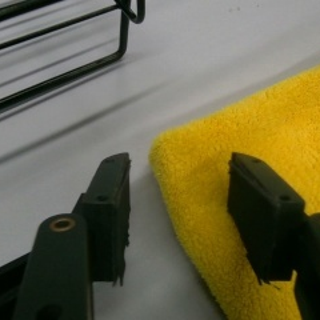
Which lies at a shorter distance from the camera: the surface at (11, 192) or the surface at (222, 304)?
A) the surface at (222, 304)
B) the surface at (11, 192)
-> A
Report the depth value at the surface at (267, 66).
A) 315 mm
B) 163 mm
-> B
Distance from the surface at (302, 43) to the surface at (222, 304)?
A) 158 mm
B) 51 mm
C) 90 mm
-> A
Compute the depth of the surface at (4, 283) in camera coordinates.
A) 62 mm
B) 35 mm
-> A
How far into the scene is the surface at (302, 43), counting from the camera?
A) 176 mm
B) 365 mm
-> A
